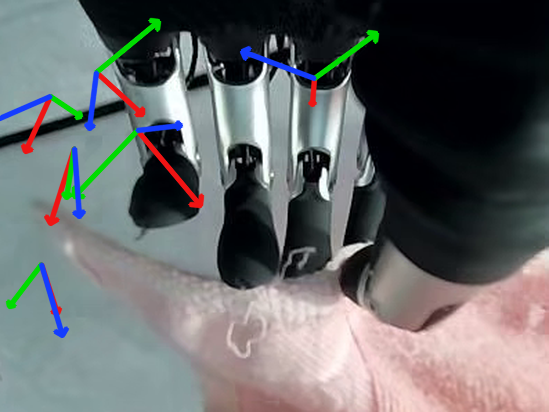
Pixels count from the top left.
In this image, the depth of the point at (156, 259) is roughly 28 cm.
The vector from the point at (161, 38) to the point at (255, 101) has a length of 5 cm.
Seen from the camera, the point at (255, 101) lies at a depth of 15 cm.
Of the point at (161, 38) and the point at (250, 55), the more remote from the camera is the point at (250, 55).
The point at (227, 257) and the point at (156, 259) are 16 cm apart.
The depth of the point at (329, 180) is 16 cm.
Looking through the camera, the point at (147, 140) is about 14 cm away.
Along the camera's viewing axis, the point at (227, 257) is 14 cm out.
